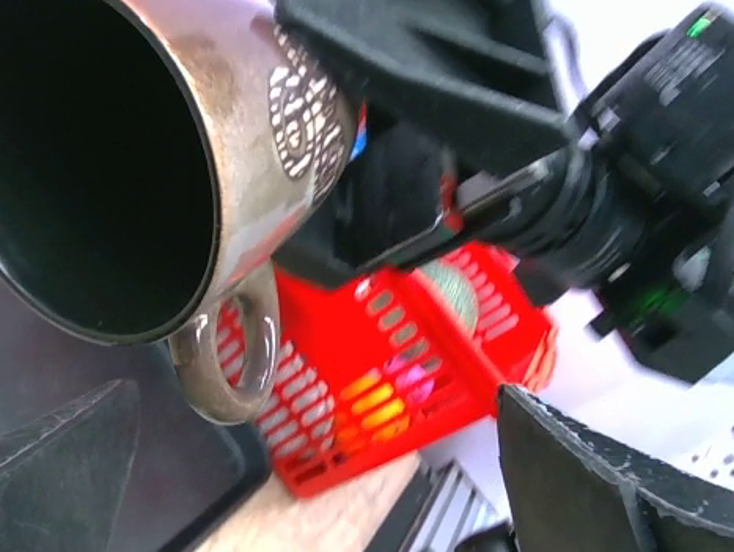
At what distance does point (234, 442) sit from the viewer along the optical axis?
0.546 m

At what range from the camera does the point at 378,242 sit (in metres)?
0.204

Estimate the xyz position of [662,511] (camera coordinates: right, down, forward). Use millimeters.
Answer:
(37, 29, 76)

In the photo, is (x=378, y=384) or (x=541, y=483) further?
(x=378, y=384)

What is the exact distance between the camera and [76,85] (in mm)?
122

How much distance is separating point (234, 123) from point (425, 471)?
750 millimetres

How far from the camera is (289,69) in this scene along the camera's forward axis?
11.6cm

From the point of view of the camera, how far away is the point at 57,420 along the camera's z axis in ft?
0.370

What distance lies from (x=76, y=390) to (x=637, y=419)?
0.624 metres

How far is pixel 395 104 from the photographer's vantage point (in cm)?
14.1

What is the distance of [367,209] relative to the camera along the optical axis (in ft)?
0.698

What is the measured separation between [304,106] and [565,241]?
0.520ft

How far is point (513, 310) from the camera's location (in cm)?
73.8

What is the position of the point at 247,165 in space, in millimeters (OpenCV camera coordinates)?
(-19, -17, 97)

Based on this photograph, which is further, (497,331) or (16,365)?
(497,331)

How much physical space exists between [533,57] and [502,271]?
586mm

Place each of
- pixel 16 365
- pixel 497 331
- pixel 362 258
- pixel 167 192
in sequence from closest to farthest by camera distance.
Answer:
pixel 167 192
pixel 362 258
pixel 16 365
pixel 497 331

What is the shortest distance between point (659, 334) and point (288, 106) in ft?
0.759

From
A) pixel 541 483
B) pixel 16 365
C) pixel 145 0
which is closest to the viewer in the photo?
pixel 145 0

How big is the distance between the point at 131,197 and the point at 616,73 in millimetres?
204

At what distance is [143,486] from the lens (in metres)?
0.447

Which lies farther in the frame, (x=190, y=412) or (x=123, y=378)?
(x=190, y=412)

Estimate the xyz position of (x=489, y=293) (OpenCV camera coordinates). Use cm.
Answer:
(14.8, 2.1, 74.6)
